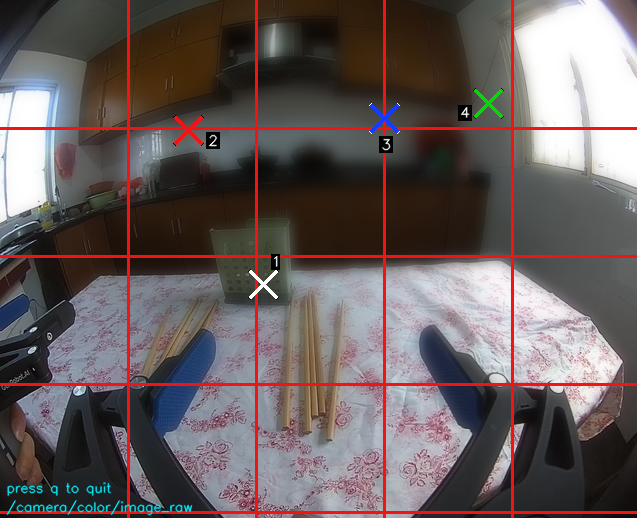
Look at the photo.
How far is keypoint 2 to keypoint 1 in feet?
6.9
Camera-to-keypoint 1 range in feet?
1.4
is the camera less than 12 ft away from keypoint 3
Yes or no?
Yes.
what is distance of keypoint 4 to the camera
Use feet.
4.2
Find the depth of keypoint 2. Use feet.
5.9
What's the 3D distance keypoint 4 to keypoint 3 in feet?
3.1
